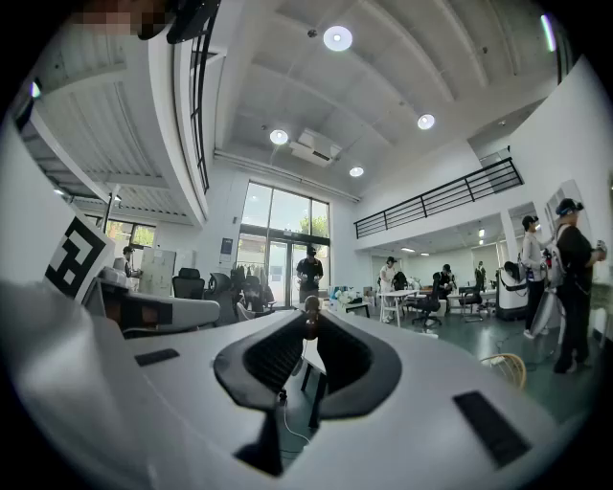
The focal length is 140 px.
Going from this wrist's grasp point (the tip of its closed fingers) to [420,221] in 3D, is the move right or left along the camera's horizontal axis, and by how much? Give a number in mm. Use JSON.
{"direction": "right", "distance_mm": 3431}

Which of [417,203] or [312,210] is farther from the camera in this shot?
[312,210]

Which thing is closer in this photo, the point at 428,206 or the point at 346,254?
the point at 428,206

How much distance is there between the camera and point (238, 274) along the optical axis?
142.72 inches

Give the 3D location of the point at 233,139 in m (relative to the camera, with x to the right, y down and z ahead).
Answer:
(-2.842, -3.777, 4.294)

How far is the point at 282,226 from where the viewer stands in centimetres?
509.9

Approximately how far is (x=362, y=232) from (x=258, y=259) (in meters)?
4.435

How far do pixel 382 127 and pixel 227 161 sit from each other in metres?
5.463

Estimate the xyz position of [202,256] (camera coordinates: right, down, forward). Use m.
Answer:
(-2.952, 0.403, 3.411)

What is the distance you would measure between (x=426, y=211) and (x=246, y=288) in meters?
5.333

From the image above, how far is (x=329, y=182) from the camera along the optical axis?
6.014 m

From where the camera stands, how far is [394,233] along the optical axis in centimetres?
464.9

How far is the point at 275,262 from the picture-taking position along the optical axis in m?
4.703

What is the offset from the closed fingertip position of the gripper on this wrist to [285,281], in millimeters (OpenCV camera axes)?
(-813, 1315, 4615)

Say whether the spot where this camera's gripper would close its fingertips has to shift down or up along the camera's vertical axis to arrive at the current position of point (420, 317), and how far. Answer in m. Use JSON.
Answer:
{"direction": "down", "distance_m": 1.694}

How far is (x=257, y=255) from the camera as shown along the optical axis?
4421 mm

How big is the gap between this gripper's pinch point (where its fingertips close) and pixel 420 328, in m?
3.420

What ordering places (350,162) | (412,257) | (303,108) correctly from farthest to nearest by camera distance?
(412,257), (350,162), (303,108)

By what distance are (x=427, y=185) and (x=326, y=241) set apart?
4217 mm

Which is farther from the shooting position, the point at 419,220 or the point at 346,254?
the point at 346,254

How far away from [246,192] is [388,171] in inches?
211.80

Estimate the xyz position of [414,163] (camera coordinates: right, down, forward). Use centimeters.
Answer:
(367.6, -277.0, 407.7)

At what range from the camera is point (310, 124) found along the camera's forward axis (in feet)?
13.428

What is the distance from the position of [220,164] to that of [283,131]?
2500 mm

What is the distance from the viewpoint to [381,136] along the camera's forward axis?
13.762 ft

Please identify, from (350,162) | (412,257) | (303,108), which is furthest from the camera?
(412,257)

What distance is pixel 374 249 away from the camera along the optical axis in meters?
6.523
